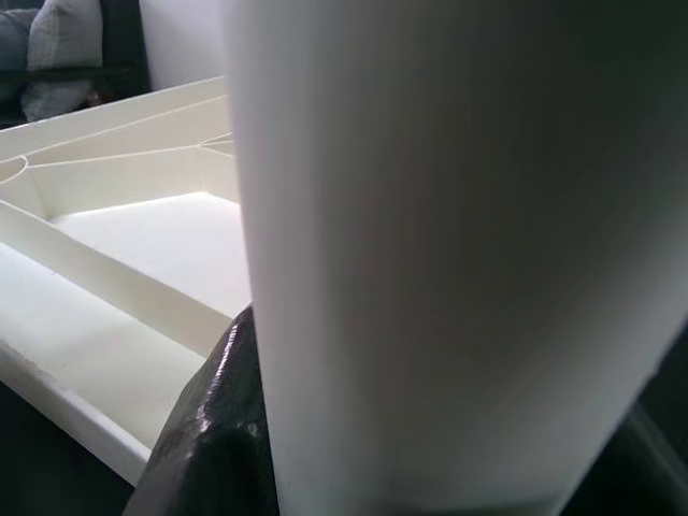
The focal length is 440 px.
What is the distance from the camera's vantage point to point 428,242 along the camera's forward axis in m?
0.047

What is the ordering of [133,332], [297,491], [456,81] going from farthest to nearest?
[133,332], [297,491], [456,81]

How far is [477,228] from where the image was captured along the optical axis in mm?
46

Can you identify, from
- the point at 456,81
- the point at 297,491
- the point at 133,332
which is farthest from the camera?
the point at 133,332

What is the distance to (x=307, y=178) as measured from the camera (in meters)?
0.048

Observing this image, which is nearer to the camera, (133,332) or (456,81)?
(456,81)

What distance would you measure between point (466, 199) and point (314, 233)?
0.056 ft

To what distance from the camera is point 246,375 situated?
0.202ft

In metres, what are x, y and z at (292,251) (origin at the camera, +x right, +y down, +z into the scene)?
(-0.006, 0.000, 0.053)

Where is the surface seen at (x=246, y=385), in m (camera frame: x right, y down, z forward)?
(-0.014, 0.019, 0.061)

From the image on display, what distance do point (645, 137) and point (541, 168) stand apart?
1.0cm

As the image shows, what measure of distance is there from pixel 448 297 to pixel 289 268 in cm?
1.9

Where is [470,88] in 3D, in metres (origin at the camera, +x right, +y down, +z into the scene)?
(0.012, -0.015, 0.040)

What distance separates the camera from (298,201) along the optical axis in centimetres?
4.9

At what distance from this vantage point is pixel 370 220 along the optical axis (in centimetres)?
4.7

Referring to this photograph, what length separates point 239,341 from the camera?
65mm

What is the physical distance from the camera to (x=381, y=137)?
0.141ft

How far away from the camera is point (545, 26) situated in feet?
0.121

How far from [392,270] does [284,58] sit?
25 mm

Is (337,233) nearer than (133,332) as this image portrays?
Yes

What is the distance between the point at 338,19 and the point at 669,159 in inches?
1.39
